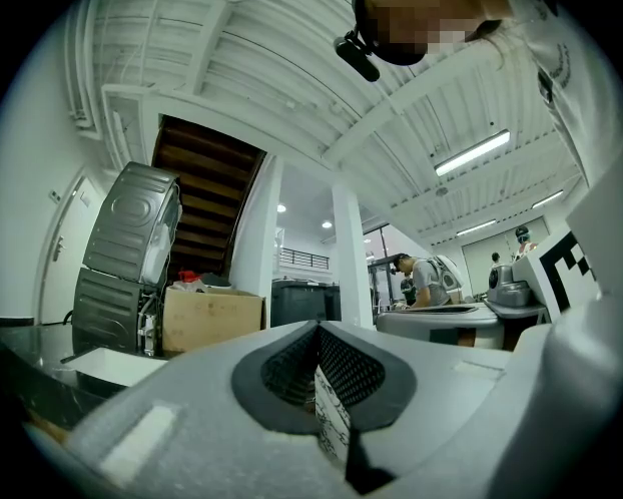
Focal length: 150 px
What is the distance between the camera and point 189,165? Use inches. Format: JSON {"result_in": 53}
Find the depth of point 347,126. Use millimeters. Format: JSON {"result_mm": 1367}
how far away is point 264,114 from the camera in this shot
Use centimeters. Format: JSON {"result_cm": 120}
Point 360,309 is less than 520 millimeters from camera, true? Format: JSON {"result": false}
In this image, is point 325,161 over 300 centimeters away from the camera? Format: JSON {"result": false}
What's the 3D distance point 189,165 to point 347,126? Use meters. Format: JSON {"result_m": 1.86}
